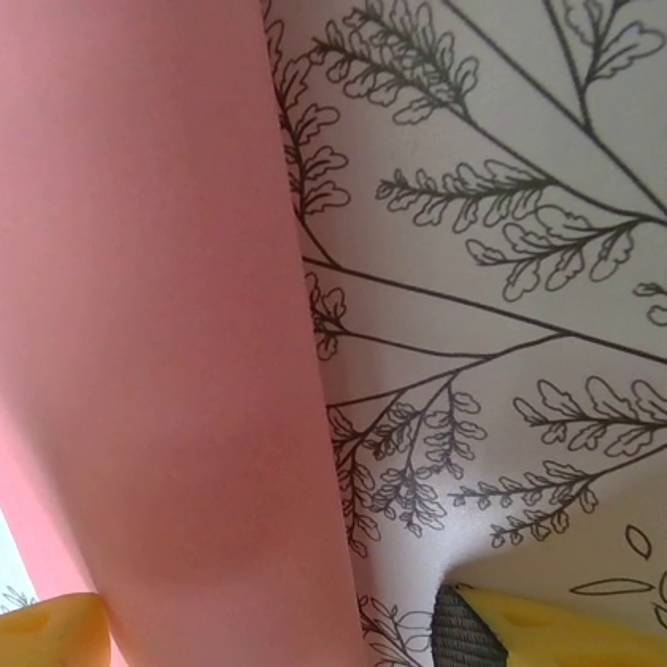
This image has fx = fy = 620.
How far is it, along the gripper's heading, from the fingertips to the paper located at [105, 318] in m?
Answer: 0.008 meters
Is the paper located at [105, 318] on the gripper's right or left side?
Answer: left
Give the vertical distance between the gripper's pointing direction and the paper located at [105, 318] in the hand-mounted camera view. Report lengths in m.
Answer: up by 0.045 meters
